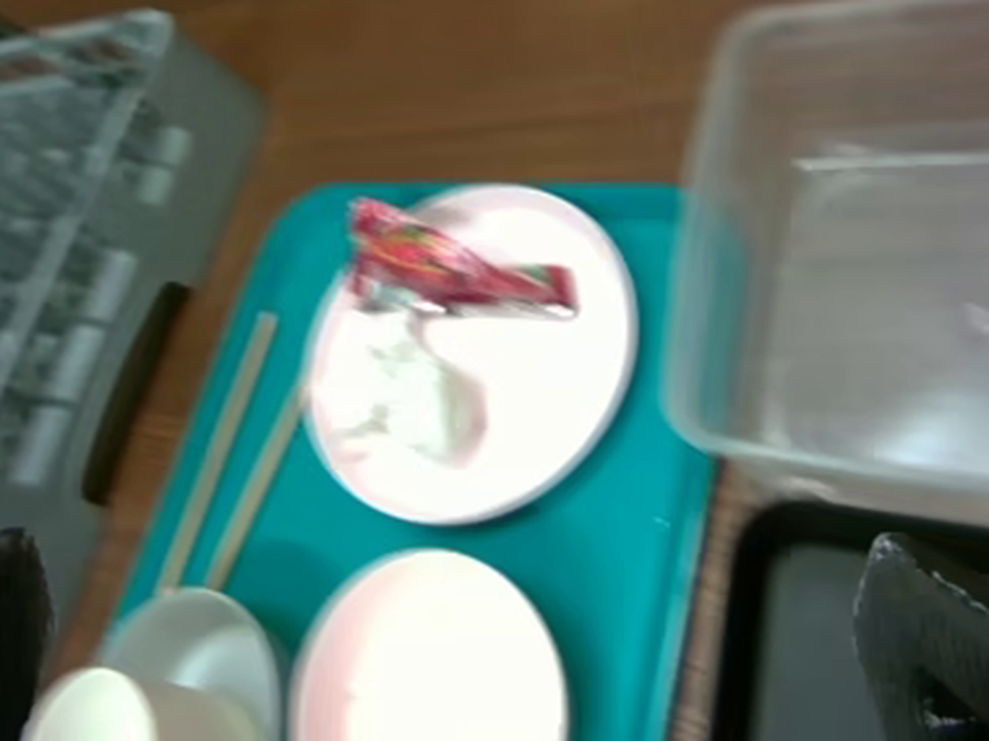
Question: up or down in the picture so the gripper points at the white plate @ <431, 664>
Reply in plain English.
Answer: For the jaws to point directly at the white plate @ <431, 664>, the camera frame direction is down.

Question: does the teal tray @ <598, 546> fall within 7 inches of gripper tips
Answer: no

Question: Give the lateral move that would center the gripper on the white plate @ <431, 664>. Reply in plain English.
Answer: Laterally, the white plate @ <431, 664> lies away from the gripper tips by 0.3 inches left.

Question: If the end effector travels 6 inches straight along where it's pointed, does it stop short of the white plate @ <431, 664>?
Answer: yes

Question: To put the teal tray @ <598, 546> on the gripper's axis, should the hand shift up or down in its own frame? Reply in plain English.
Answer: For pointing at the teal tray @ <598, 546>, the required vertical shift in the gripper frame is down.

